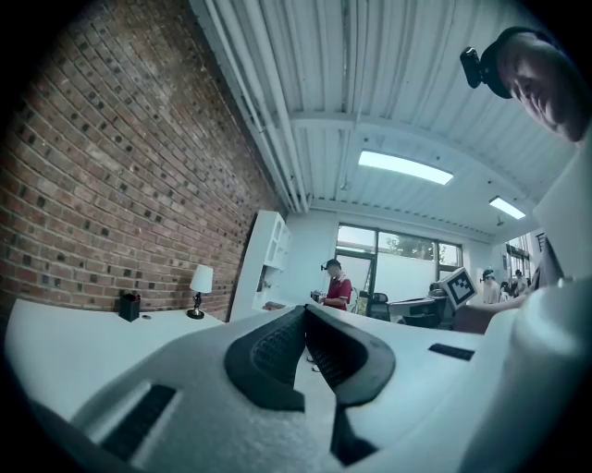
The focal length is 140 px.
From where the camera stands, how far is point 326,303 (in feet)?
5.420

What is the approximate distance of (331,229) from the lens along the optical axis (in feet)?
9.592

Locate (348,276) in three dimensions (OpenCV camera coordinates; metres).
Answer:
(1.060, 0.854, 2.875)

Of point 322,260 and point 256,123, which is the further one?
point 322,260

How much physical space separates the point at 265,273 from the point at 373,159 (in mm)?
2189

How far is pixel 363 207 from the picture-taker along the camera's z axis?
2.873 metres

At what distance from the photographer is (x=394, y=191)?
7.237ft

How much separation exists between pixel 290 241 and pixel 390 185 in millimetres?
2090

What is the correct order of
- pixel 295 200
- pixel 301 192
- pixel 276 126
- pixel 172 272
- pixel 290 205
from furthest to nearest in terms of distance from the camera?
pixel 290 205 → pixel 295 200 → pixel 301 192 → pixel 276 126 → pixel 172 272

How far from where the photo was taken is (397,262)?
279.5 centimetres

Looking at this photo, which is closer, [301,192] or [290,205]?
[301,192]

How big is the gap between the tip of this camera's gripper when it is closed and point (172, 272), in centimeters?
112.6

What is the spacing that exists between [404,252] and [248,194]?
11.333 feet

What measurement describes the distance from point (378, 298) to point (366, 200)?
77.24 inches

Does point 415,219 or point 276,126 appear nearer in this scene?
point 276,126

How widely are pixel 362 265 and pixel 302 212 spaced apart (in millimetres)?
1760

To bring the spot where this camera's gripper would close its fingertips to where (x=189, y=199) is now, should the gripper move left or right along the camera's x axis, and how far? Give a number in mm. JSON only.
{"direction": "left", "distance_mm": 793}

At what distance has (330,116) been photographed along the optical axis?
118.8 centimetres

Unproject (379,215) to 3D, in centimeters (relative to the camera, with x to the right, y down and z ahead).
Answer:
(174.2, -47.1, 277.1)

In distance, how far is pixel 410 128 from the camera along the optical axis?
3.375 ft

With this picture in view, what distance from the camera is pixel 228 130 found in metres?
1.006

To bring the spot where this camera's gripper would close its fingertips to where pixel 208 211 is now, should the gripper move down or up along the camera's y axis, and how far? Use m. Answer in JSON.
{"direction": "up", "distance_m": 0.273}

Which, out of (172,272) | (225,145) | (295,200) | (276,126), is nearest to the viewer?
(172,272)

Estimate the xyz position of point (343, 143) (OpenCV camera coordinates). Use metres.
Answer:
(0.580, -1.230, 1.585)

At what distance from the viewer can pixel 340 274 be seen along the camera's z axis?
72.90 inches

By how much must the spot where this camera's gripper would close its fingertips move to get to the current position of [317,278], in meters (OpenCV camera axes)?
(0.350, 0.746, 2.520)

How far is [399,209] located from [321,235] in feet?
6.022
